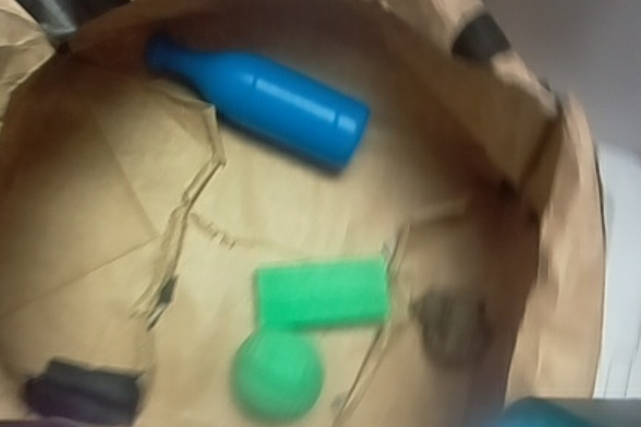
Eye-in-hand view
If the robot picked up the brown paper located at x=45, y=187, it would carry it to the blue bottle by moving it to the right in the frame.
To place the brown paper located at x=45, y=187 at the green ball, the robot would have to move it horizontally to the right in the image.
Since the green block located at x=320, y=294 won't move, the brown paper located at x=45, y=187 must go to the right in the image to meet it.
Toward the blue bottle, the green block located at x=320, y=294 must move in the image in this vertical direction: up.
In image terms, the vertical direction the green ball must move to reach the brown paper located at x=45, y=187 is up.
